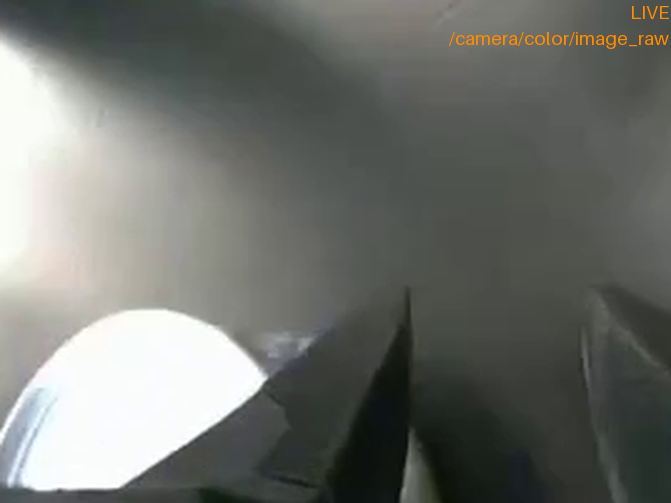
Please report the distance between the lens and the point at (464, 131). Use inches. Approximately 5.3 in.
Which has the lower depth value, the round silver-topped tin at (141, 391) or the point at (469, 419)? The point at (469, 419).
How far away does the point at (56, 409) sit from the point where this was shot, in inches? Approximately 7.2 in.
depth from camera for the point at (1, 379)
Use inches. Approximately 8.3 in.
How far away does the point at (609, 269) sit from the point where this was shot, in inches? Approximately 4.5 in.
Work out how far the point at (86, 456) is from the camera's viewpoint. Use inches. Approximately 6.9 in.
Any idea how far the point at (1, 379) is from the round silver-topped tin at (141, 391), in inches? Approximately 2.4 in.
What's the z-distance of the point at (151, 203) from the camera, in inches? Approximately 7.3 in.
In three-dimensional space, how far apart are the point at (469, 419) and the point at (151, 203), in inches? Approximately 3.6 in.
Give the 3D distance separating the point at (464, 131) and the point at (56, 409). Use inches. Approximately 4.3 in.
